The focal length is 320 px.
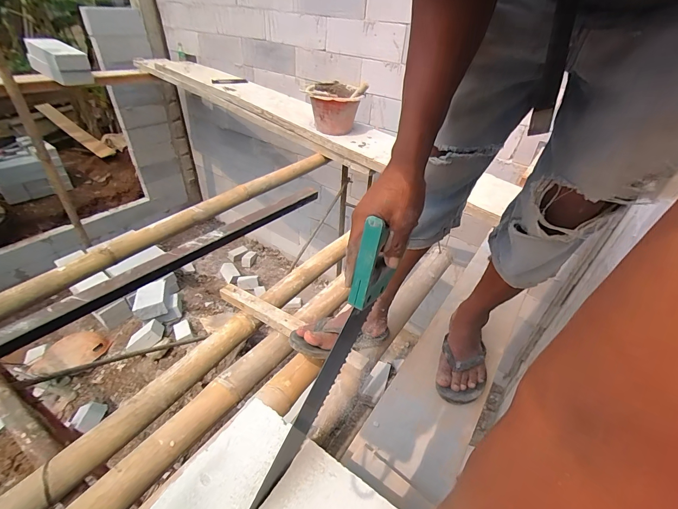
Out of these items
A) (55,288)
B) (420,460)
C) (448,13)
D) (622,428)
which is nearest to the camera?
(622,428)

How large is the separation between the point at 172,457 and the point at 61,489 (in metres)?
0.188

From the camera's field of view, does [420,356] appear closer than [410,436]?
No

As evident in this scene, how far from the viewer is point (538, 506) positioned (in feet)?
0.477

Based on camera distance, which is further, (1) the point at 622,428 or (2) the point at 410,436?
(2) the point at 410,436

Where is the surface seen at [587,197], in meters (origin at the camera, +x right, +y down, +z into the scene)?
(0.335, -0.076, 0.434)

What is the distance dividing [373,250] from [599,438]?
261mm

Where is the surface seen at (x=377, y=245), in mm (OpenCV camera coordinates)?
(43, -11, 364)

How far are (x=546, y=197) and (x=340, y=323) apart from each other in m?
0.447

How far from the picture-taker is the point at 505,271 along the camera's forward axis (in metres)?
0.602

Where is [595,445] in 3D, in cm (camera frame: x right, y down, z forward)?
(10.0, 7.4, 12.5)

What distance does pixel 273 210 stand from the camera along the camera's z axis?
4.590ft

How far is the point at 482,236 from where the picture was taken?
1.291 meters

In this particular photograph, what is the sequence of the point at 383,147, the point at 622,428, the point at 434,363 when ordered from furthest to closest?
the point at 383,147 → the point at 434,363 → the point at 622,428

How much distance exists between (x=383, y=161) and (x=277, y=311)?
40.51 inches

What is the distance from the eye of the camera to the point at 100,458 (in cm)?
61.2

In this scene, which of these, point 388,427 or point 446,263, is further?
point 446,263

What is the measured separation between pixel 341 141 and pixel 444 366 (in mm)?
1294

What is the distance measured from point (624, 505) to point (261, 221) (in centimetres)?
132.1

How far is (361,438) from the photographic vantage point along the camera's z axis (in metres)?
0.626

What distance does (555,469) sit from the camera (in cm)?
14.3

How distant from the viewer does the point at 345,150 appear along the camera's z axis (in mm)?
1650

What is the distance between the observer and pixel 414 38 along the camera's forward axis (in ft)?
1.213
